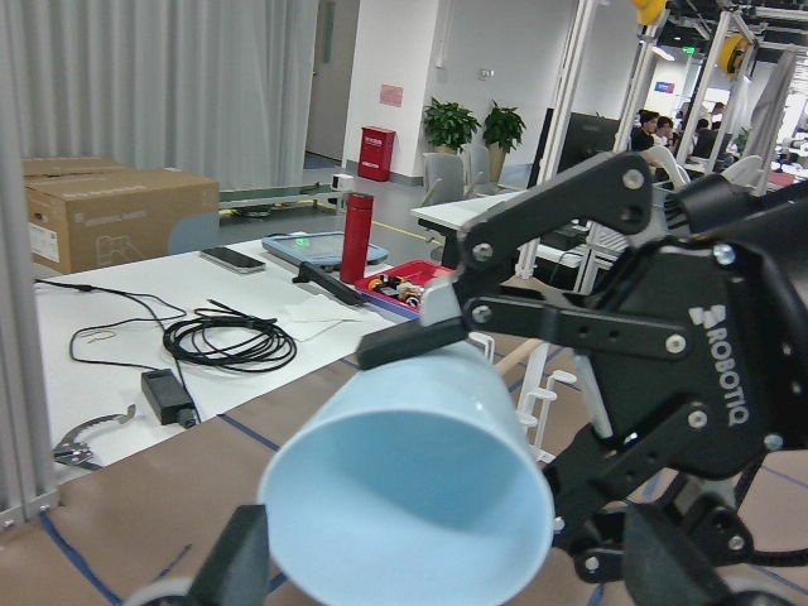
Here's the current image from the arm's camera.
Q1. Left of the end effector or right of it, where's the blue cup?
A1. Left

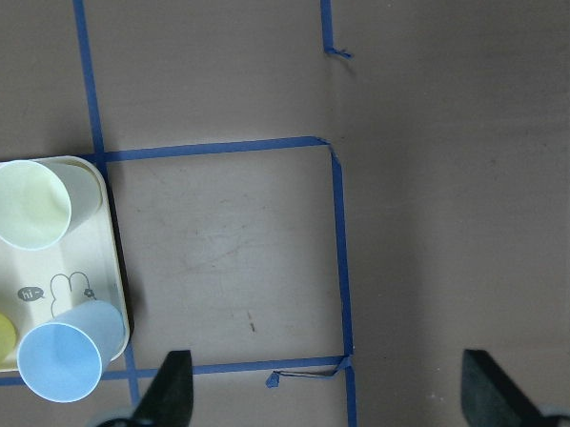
Q2. Left of the end effector or right of it, where's the yellow cup?
A2. Left

